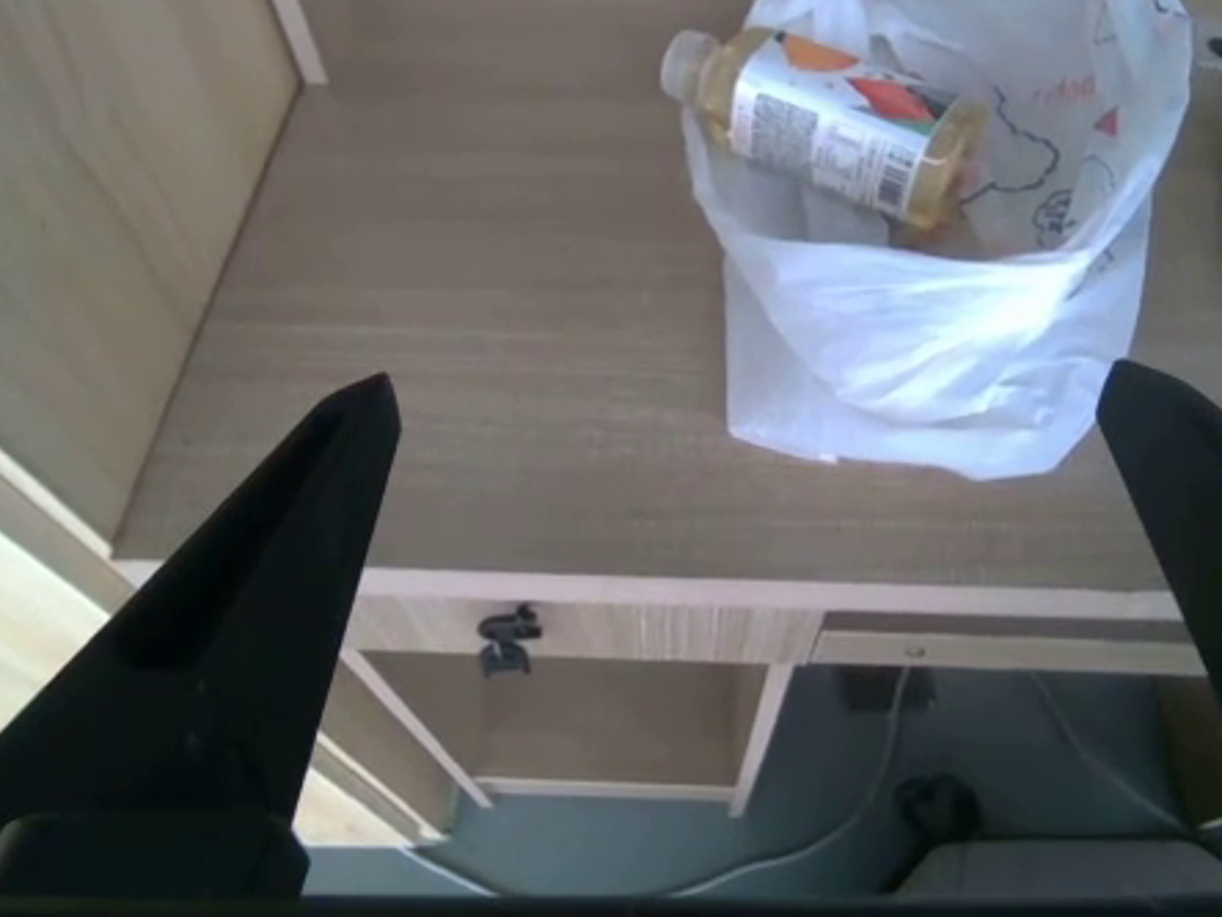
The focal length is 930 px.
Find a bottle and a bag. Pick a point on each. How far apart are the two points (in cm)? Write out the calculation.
Bottle: pixel (821, 117), depth ≈ 45.6 cm
Bag: pixel (915, 356), depth ≈ 32.7 cm
Offset across the image ≈ 13.2 cm
Depth offset = 45.6 - 32.7 = 12.9 cm
Straight-line distance = sqrt(offset across the image^2 + depth offset^2) = sqrt(13.2^2 + 12.9^2) = 18.5 cm
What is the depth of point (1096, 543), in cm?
38.5
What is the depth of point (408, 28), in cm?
58.5
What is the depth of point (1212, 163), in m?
0.515
